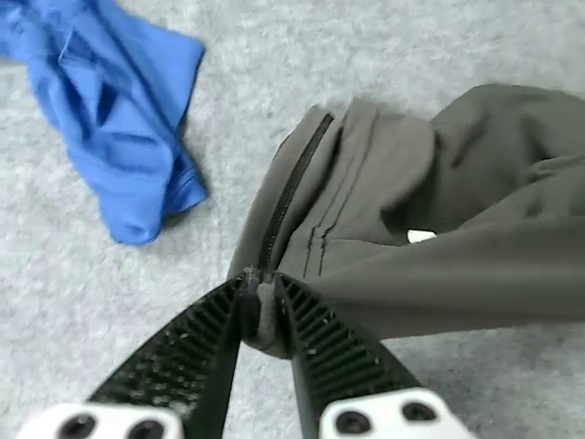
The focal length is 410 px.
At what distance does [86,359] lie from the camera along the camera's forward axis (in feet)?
1.073

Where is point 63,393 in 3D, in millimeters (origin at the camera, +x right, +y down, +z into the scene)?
(-171, 141, 329)

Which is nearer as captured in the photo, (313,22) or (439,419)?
(439,419)

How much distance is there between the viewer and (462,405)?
272mm

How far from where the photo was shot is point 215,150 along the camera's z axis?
31.1cm

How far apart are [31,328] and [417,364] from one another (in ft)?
0.977

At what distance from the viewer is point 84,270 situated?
0.331 m

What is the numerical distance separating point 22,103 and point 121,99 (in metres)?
0.115

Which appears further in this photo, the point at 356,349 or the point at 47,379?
the point at 47,379

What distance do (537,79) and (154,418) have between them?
0.306m

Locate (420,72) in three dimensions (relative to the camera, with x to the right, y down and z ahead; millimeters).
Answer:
(96, -98, 287)

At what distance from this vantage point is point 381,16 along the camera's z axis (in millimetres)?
292

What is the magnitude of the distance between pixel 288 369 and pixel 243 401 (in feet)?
0.138

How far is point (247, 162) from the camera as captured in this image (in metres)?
0.308

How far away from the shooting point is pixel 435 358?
0.276 meters

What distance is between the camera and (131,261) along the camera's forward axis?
1.063 ft

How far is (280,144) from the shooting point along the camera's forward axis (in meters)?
0.302

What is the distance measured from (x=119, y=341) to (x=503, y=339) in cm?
27.4

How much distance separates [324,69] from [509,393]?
25.0 centimetres

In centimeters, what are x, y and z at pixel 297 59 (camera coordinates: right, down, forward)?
(1.2, -11.2, 30.1)

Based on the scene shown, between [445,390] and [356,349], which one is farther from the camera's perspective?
[445,390]
